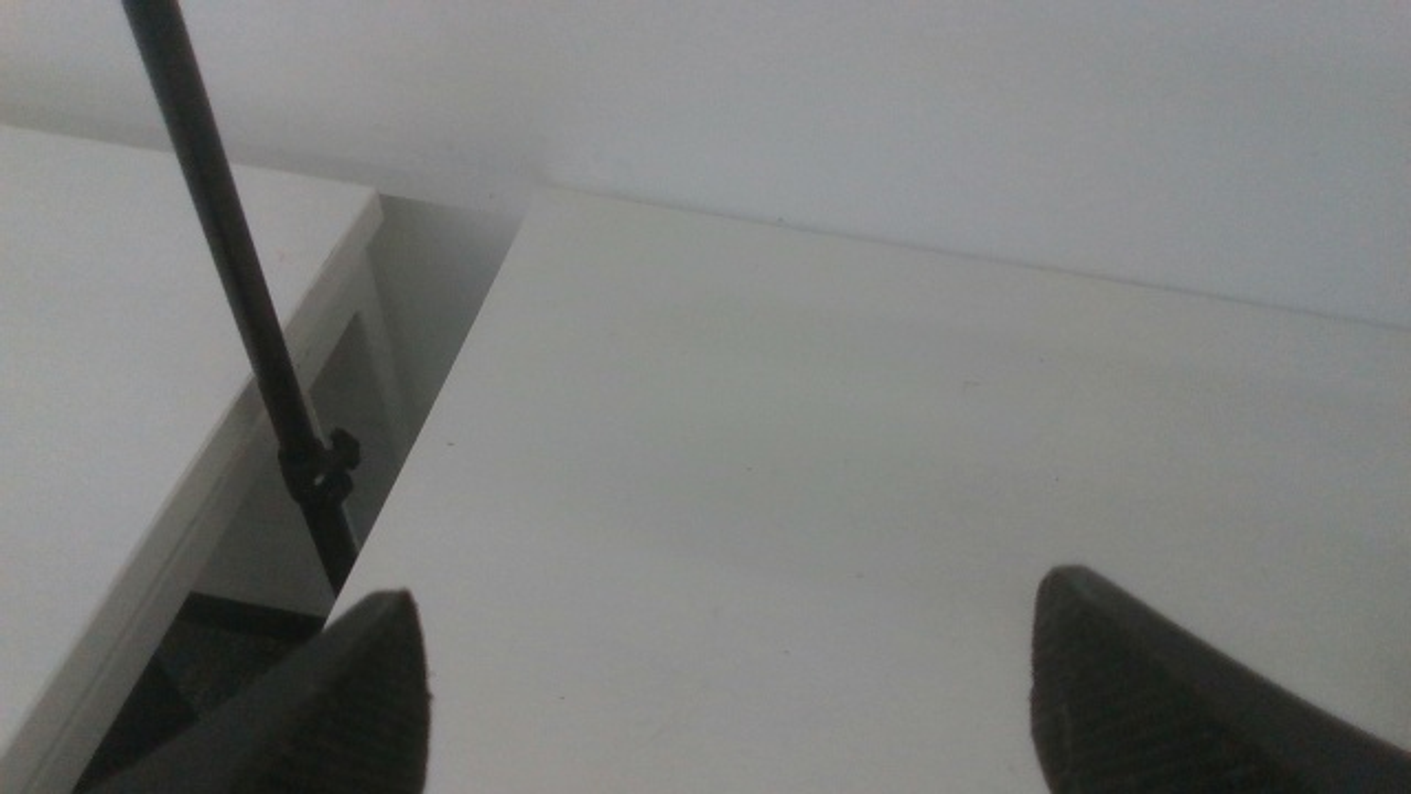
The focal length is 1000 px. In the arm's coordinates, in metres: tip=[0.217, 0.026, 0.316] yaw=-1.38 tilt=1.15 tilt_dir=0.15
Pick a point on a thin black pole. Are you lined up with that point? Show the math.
Thin black pole: at (243, 309)
Going straight down, the gripper lands: below the image
Offset right in the image: about -0.200 m
Offset up in the image: about 0.295 m
Image right, in the arm's axes = (cos(yaw), sin(yaw)) = (cos(-1.38), sin(-1.38)) = (0.190, -0.982)
Image up, in the arm's axes = (-sin(yaw), cos(yaw)) = (0.982, 0.190)
Move = offset right * image right + offset up * image up = -0.200 * (0.190, -0.982) + 0.295 * (0.982, 0.190) = (0.252, 0.252) m
Target = tip + move = (0.217, 0.026) + (0.252, 0.252) = (0.469, 0.278) m
Distance to move = sqrt(0.252^2 + 0.252^2) = 0.356 m
Lined up (within 0.02 m)? 0.356 >= 0.02, so no
